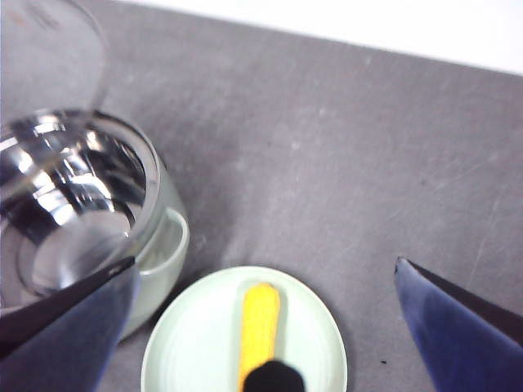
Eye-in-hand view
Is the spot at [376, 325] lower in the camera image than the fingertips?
Yes

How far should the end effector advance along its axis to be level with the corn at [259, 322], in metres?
Approx. 0.180 m

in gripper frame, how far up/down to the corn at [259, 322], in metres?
0.179 m down

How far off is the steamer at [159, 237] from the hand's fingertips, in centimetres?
Approx. 22.9 cm

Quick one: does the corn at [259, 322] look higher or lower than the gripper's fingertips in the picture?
Lower

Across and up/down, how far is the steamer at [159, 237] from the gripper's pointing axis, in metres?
0.099 m to the left, 0.087 m down

